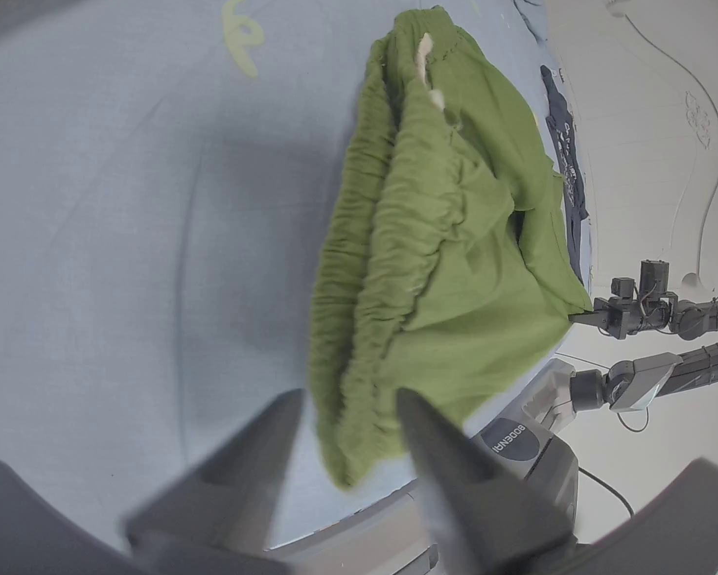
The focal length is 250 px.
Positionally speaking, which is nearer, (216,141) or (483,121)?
(216,141)

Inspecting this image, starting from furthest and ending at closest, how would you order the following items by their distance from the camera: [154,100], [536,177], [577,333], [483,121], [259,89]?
[577,333]
[536,177]
[483,121]
[259,89]
[154,100]

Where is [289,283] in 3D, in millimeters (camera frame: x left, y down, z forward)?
(30, -1, 108)

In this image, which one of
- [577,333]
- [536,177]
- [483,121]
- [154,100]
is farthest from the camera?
[577,333]

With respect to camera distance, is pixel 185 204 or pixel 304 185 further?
pixel 304 185

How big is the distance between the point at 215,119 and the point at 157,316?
0.266ft

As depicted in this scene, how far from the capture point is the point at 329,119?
4.41 inches

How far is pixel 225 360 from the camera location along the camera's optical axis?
0.305 ft

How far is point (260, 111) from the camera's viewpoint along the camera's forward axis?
91mm

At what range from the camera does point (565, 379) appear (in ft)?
1.378

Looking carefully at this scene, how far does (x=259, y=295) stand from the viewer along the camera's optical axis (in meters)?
0.100

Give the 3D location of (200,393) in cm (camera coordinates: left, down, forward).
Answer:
(6.2, 4.3, 8.7)

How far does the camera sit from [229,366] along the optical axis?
3.70 inches

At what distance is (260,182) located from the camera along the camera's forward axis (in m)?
0.096

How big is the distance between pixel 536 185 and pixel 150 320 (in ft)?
0.731

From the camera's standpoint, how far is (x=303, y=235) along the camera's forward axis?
110 mm

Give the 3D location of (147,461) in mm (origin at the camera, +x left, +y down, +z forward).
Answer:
(85, 74, 72)

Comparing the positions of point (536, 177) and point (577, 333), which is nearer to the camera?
point (536, 177)

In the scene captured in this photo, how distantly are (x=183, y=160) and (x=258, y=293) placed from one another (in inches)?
2.40

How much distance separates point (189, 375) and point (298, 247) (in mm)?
70

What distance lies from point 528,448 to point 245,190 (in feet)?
1.198

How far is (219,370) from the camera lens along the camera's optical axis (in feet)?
0.300

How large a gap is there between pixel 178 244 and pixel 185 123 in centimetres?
4.9
